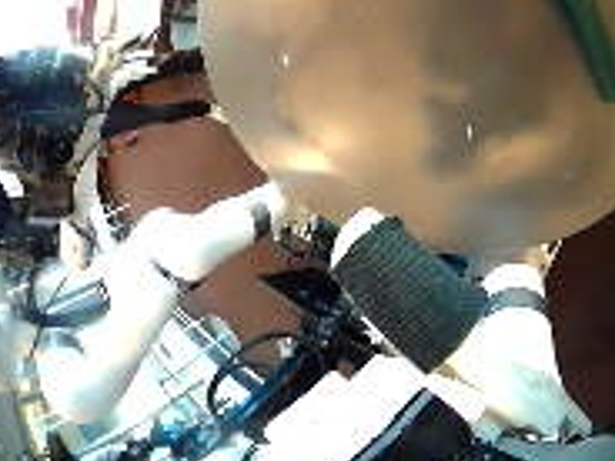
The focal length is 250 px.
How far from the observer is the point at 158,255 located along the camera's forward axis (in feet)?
1.123

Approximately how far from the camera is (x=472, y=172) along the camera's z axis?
0.936 ft

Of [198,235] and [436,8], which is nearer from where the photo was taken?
[436,8]

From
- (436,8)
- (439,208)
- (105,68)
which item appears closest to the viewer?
(105,68)

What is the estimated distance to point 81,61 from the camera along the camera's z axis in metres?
0.117

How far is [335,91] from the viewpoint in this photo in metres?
0.344

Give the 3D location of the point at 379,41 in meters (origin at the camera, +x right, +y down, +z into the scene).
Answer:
(0.104, -0.250, 0.274)

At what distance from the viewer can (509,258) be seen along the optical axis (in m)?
0.303

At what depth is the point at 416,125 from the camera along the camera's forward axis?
30.2cm

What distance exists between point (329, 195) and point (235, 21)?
0.396 metres

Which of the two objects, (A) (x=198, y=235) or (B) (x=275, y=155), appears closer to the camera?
(A) (x=198, y=235)

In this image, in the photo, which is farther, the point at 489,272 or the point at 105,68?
the point at 489,272

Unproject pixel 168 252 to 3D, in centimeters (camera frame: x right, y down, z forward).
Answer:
(-20.1, 3.8, 34.1)

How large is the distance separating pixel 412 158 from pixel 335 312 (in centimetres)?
24.6

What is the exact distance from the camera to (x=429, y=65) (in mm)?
256

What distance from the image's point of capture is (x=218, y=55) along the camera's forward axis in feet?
1.433

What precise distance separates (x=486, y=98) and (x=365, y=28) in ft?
0.616

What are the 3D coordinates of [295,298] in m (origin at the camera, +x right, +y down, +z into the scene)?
(-0.021, 0.128, 0.472)

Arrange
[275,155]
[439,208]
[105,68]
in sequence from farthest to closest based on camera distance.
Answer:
[275,155] > [439,208] > [105,68]

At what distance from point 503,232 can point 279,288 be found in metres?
0.382

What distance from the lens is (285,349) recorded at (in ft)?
2.658

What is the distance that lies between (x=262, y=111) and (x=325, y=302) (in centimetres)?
39.2

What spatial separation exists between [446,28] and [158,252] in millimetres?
499
